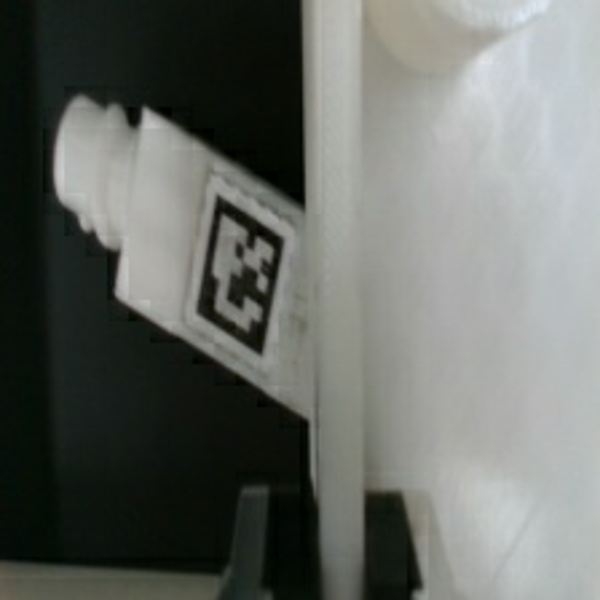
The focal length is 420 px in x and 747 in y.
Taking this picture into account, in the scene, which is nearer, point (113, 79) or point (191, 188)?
point (191, 188)

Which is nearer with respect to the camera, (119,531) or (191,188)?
(191,188)

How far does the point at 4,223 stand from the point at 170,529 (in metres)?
0.08

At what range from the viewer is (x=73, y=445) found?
0.496ft

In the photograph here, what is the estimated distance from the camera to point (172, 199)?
11.3 cm

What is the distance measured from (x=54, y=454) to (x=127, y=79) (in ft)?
0.26

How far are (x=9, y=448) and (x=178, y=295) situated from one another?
3.41 inches

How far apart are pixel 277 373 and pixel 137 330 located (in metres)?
0.06

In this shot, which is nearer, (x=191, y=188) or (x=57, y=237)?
(x=191, y=188)

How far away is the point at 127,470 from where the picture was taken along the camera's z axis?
151mm

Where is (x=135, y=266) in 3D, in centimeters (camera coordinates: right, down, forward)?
(-4.6, -0.4, 11.6)

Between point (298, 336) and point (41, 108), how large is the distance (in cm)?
10.2

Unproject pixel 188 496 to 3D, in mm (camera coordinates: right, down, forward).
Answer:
(-41, 40, 150)

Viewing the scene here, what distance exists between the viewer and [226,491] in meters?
0.15

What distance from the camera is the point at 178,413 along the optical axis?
0.15 m

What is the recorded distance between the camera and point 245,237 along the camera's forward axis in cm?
11.2

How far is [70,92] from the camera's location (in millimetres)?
143

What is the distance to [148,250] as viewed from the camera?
0.12 m

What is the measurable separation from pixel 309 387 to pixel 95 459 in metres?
0.09

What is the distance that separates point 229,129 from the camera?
0.14 m

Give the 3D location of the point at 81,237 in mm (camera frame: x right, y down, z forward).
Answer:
(-76, -11, 146)
